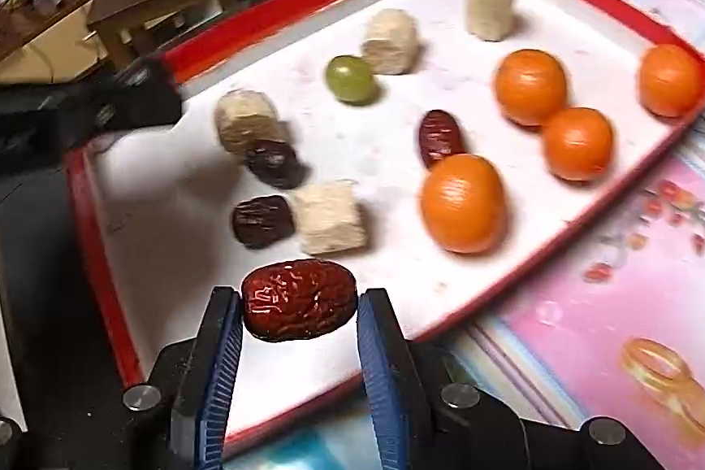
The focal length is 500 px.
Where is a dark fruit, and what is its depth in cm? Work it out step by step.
Position in the image: (293, 298)
Endpoints: (296, 260), (303, 338)
Size in the image = √((303 − 296)² + (338 − 260)²) = 78 px
True size ≈ 2.0 cm
Distance = focal length × true size / size in the image = 500 × 2.0 / 78 = 12.8 cm
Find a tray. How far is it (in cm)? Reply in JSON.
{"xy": [153, 196], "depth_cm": 24.8}
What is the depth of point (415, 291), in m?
0.184
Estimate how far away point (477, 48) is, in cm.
26.2
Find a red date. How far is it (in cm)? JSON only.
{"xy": [438, 130], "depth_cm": 20.8}
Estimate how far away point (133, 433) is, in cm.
6.7
